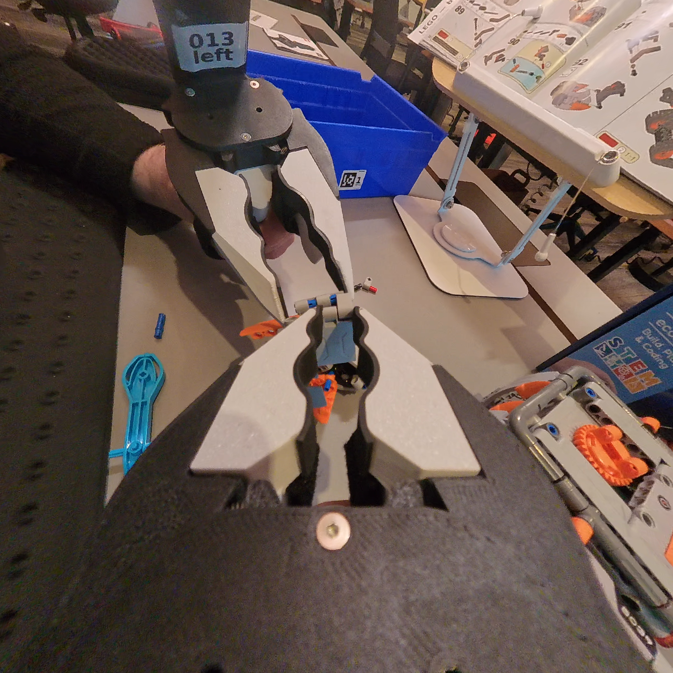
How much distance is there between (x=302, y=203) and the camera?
0.178 meters

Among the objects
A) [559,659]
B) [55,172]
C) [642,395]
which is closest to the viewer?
[559,659]

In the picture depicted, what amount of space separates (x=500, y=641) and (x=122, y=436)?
0.229 metres

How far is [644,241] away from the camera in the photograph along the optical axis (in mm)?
1430

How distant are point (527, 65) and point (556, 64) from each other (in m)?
0.026

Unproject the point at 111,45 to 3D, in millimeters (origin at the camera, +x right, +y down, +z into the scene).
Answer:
(-349, -452, 438)

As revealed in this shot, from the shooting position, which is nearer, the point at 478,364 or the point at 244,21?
the point at 244,21

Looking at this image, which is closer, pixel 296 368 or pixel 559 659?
pixel 559 659

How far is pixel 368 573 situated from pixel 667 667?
0.157 meters

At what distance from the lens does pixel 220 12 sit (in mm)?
140

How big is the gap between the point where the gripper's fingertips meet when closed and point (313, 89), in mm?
506

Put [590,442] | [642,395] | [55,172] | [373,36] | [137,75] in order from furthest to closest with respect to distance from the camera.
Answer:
[373,36]
[137,75]
[55,172]
[642,395]
[590,442]

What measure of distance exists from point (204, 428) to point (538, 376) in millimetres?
214

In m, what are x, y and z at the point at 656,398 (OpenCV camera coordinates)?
(0.264, 0.051, 0.233)

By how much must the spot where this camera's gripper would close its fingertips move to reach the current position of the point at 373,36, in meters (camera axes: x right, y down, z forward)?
(0.291, -2.345, 2.072)

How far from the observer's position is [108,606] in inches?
1.62

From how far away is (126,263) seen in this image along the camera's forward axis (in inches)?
10.65

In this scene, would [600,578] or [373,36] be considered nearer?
[600,578]

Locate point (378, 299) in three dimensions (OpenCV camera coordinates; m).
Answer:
(0.050, -0.043, 0.332)

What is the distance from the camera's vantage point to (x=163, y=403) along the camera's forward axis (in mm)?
210

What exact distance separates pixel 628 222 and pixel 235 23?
13.792 feet

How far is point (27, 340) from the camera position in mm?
191

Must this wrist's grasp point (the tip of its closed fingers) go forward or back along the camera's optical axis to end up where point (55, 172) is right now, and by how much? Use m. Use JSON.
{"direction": "forward", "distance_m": 0.130}

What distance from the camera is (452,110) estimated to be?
9.180 feet

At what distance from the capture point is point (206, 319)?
25.9 cm

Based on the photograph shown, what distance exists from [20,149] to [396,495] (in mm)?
426

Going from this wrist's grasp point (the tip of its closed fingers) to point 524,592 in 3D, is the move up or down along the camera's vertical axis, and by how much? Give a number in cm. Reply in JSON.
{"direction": "down", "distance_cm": 5.4}
